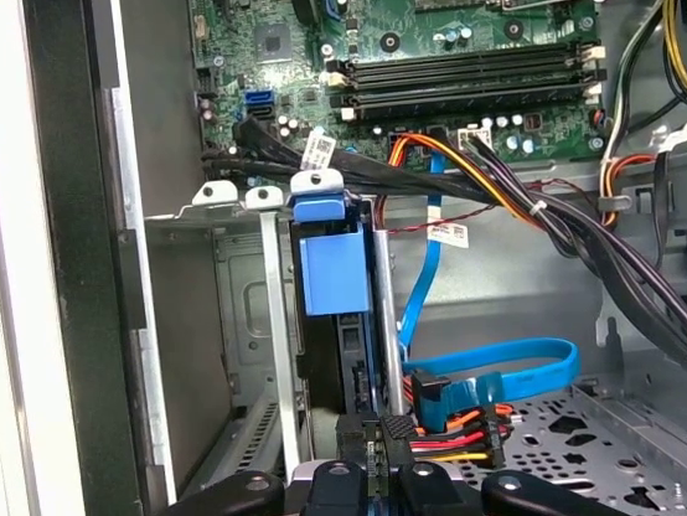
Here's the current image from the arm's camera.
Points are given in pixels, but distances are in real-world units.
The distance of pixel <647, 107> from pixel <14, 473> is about 48.5 centimetres.
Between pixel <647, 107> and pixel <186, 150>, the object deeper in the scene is pixel <647, 107>.
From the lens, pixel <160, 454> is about 16.0 centimetres away.
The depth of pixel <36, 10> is 14.5 centimetres.
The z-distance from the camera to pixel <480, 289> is 32.3 centimetres.
